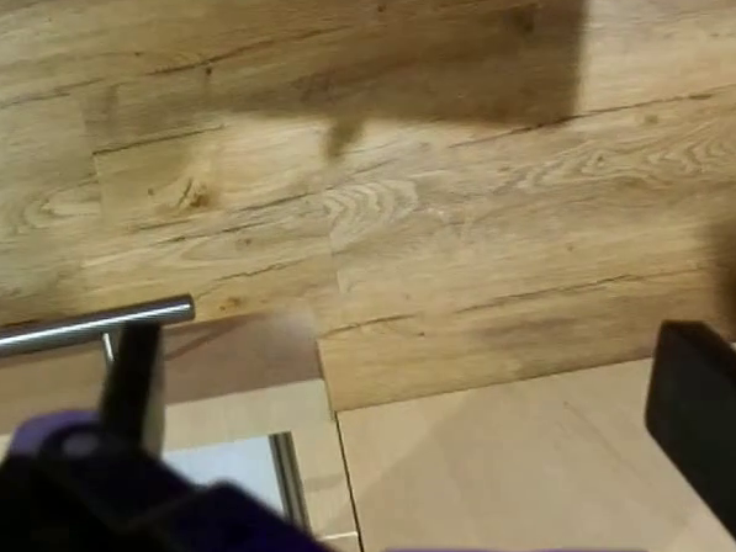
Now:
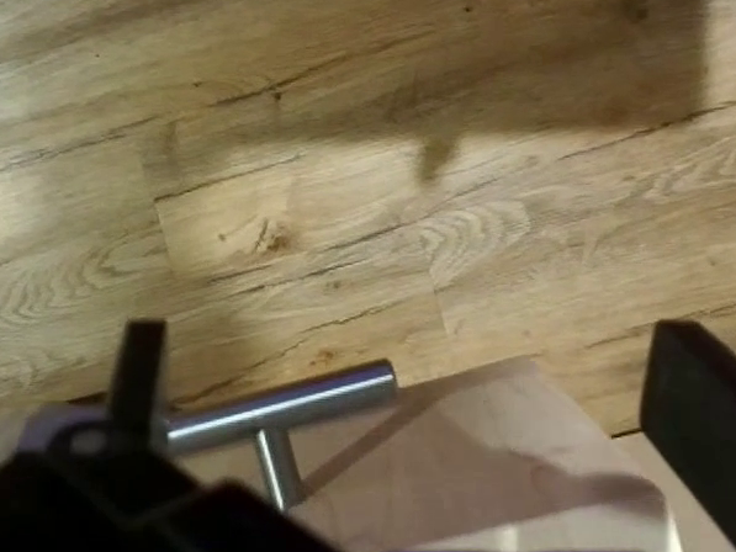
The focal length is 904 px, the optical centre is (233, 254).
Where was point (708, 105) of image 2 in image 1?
[577, 111]
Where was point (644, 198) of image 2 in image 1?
[517, 188]
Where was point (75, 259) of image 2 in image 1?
[18, 200]
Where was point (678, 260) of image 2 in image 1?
[541, 243]
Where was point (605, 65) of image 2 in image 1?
[494, 69]
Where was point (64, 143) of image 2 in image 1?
[15, 96]
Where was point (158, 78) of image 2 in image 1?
[103, 45]
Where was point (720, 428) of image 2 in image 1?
on the gripper
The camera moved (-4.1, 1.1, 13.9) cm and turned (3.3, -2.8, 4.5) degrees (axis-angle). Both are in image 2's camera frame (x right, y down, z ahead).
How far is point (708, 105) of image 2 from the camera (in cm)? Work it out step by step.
Match in image 1: (577, 111)
Lens distortion: small
Corrected for the turn = (577, 111) rotated by (-3.3, 2.8, -4.5) degrees = (615, 133)
Parallax in x = 615 - 708 = -93 px
Pixels from centre = 615 - 233 = 382 px
Depth = (focal length · move right - pixels from centre · move ahead) / parallax = (904 · (-4.1) - 382 · 13.9) / (-93) = (-3706.4 - 5309.8) / (-93) = -9016.2 / (-93) = 96.9 cm
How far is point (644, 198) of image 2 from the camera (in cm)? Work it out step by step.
Match in image 1: (517, 188)
Lens distortion: small
Corrected for the turn = (517, 188) rotated by (-3.3, 2.8, -4.5) degrees = (561, 215)
Parallax in x = 561 - 644 = -83 px
Pixels from centre = 561 - 233 = 328 px
Depth = (focal length · move right - pixels from centre · move ahead) / parallax = (904 · (-4.1) - 328 · 13.9) / (-83) = (-3706.4 - 4559.2) / (-83) = -8265.6 / (-83) = 99.6 cm
